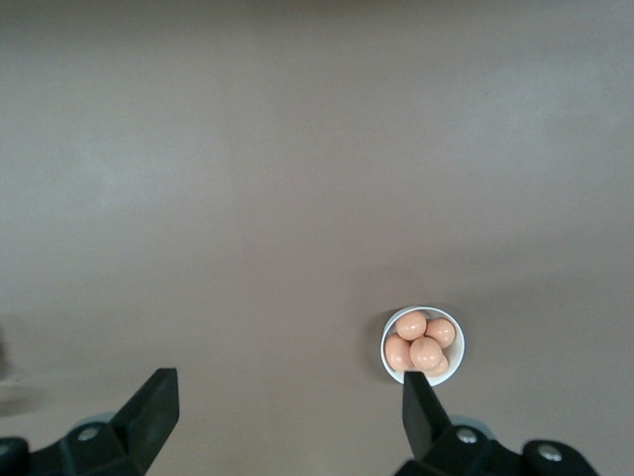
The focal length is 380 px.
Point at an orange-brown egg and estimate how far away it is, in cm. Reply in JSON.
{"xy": [397, 347], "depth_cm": 53.4}
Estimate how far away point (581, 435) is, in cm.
59.7
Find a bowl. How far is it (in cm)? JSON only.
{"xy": [454, 352], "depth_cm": 53.6}
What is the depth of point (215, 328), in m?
0.572
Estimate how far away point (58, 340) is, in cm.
57.1
